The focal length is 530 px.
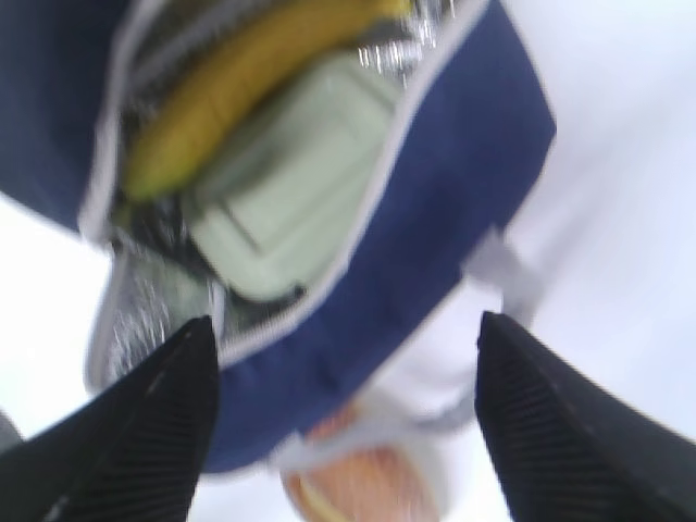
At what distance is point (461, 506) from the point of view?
334 millimetres

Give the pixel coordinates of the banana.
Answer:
(234,91)

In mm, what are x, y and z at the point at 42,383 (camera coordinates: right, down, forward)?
(-217, 101, 380)

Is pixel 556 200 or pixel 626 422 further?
pixel 556 200

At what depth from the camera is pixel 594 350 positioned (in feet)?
1.084

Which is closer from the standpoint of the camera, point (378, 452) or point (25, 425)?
point (378, 452)

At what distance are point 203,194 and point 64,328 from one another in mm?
170

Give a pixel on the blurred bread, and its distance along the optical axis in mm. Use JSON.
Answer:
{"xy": [370, 483], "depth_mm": 284}

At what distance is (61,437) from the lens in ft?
0.243

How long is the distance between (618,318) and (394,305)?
17.1cm

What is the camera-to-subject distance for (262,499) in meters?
0.352

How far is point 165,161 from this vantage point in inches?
11.70

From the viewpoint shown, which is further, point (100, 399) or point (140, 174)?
point (140, 174)

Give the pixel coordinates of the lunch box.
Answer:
(295, 190)

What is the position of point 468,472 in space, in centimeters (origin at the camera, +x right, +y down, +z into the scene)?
(7.3, 14.4, 33.5)

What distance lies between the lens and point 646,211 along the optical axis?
33.4 centimetres

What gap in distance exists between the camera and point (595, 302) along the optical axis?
333 millimetres

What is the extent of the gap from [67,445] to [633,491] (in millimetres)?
71

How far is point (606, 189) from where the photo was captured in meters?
0.339

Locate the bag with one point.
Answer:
(435, 196)

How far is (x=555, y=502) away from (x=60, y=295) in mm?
386
